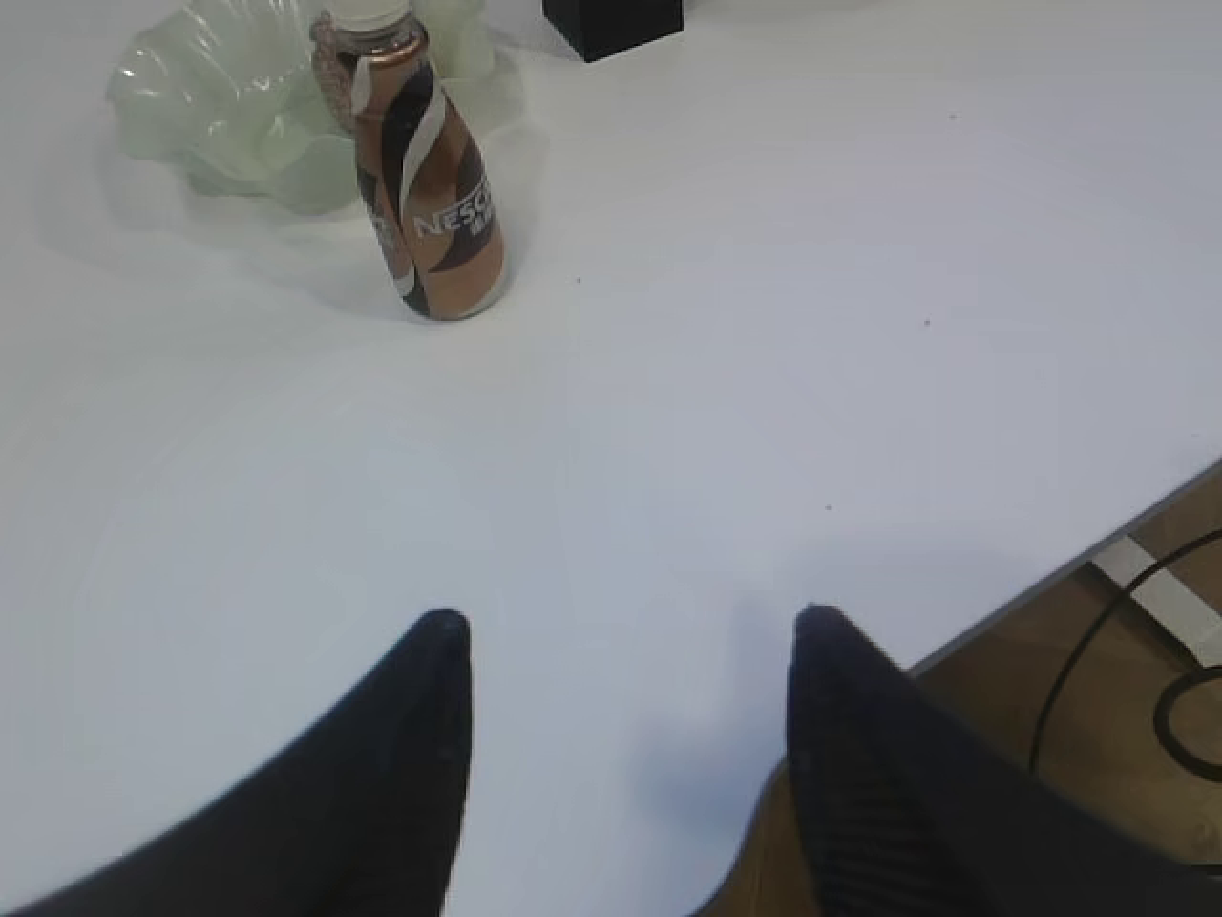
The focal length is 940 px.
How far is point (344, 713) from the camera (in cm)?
9.2
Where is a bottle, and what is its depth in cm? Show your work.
Position in the image: (422, 180)
Edges: (358, 172), (471, 135)
Size in pixels = √((471 − 358)² + (172 − 135)²) = 119 px
True size ≈ 5.2 cm
Distance from the camera = focal length × true size ÷ size in pixels = 940 × 5.2 ÷ 119 = 41.1 cm
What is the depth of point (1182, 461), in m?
0.393
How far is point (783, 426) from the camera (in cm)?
42.0
